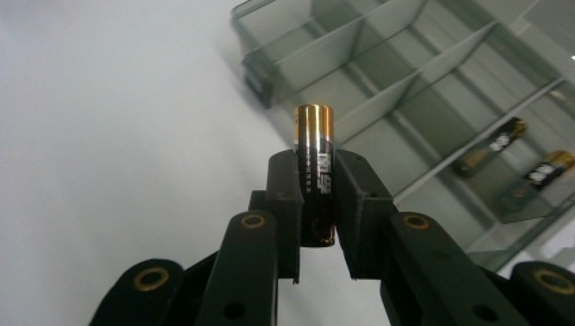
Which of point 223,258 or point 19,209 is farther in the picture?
point 19,209

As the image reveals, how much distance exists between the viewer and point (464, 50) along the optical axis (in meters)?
0.185

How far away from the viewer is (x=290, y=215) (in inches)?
2.90

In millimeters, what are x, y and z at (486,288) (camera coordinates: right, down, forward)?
(34, 21, 49)

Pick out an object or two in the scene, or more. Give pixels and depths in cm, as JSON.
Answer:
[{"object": "glossy black-and-copper battery", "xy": [312, 169], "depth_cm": 9.4}]

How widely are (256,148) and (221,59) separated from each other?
0.077 m

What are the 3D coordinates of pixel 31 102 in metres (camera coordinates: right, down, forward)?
(-0.178, -0.042, 0.204)

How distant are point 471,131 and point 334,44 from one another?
0.304 ft

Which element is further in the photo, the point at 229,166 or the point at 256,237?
the point at 229,166

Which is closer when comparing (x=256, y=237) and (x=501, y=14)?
(x=256, y=237)

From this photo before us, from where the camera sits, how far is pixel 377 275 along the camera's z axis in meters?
0.075

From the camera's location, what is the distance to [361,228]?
7.4 centimetres

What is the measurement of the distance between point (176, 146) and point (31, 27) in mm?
157

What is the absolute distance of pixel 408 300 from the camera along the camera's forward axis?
0.060 meters

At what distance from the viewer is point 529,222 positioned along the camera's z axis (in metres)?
0.150

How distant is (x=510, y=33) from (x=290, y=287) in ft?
0.643

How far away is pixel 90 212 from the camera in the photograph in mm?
179

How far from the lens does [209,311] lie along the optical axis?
0.152ft
